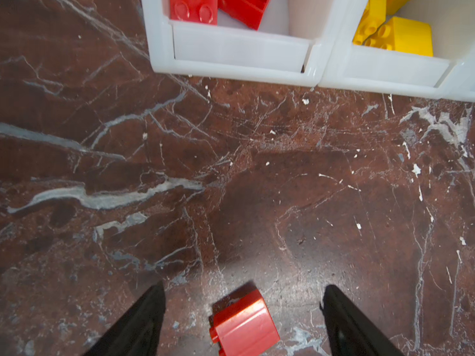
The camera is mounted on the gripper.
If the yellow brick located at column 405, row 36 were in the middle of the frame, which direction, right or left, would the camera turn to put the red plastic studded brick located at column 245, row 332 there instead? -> Left
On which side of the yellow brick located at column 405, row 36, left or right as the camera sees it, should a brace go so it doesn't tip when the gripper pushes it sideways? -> Right
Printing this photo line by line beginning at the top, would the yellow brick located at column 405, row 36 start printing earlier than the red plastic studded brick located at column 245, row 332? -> Yes
